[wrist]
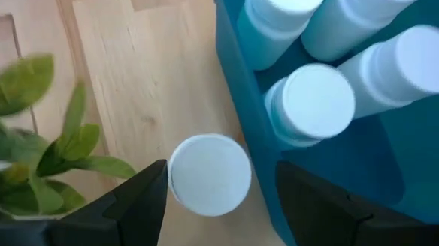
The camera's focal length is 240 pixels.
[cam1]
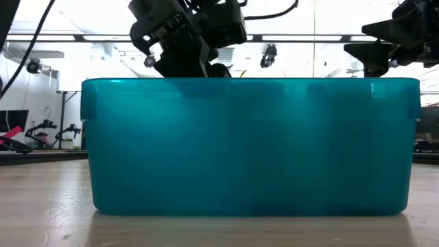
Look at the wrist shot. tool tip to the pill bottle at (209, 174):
0.9 centimeters
